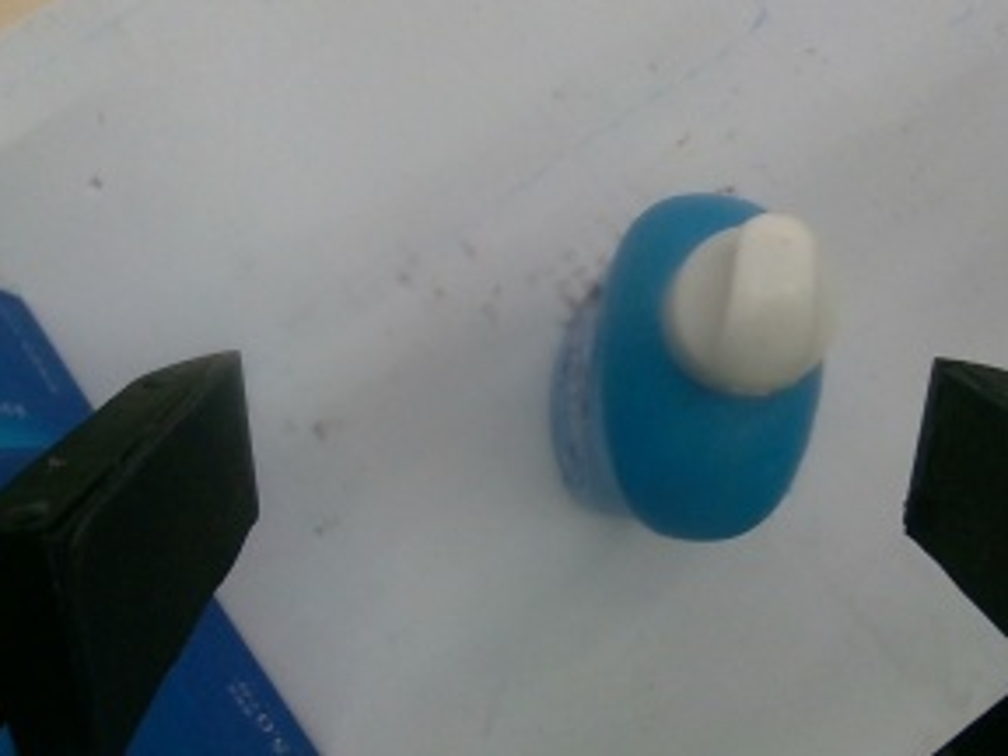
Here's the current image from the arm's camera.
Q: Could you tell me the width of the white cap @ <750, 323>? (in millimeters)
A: 31 millimeters
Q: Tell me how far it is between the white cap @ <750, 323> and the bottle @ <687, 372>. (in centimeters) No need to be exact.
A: 2 centimeters
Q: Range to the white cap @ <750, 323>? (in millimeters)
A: 143 millimeters
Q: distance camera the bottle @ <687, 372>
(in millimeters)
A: 157 millimeters
